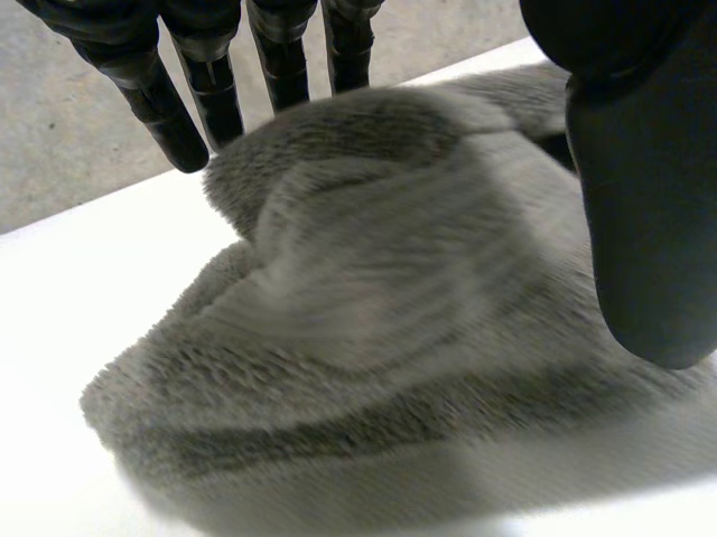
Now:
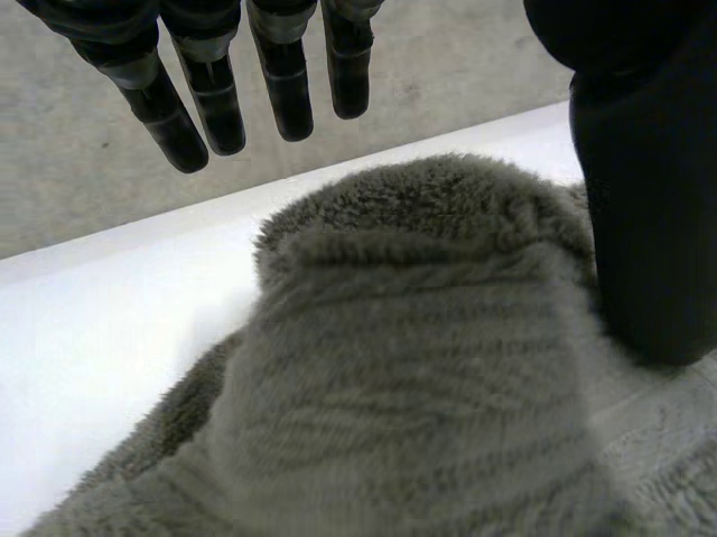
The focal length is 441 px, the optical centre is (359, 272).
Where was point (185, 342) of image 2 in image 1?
[166, 297]
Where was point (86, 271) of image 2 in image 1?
[56, 248]
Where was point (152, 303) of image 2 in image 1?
[128, 268]
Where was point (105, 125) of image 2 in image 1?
[49, 106]
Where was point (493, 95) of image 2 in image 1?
[424, 50]
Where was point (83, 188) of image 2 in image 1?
[35, 171]
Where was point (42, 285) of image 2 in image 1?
[13, 266]
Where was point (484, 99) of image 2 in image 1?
[416, 53]
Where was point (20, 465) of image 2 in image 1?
[36, 413]
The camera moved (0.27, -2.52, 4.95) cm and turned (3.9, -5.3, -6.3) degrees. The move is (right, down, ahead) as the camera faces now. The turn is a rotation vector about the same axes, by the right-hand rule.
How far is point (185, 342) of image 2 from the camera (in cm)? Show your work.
Match in image 1: (166, 297)
Lens distortion: small
With the camera's turn undone = (166, 297) rotated by (-3.9, 5.3, 6.3) degrees = (209, 307)
Disparity in y = 307 - 342 = -35 px
Pixels from centre = 307 - 272 = 35 px
Depth = (focal length * move down - pixels from centre * move ahead) / disparity = (441 * (-2.52) - 35 * 4.95) / (-35) = (-1111.32 - 173.25) / (-35) = -1284.57 / (-35) = 36.7 cm
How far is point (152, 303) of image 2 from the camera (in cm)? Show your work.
Match in image 1: (128, 268)
Lens distortion: small
With the camera's turn undone = (128, 268) rotated by (-3.9, 5.3, 6.3) degrees = (178, 275)
Disparity in y = 275 - 303 = -28 px
Pixels from centre = 275 - 272 = 3 px
Depth = (focal length * move down - pixels from centre * move ahead) / disparity = (441 * (-2.52) - 3 * 4.95) / (-28) = (-1111.32 - 14.85) / (-28) = -1126.17 / (-28) = 40.2 cm
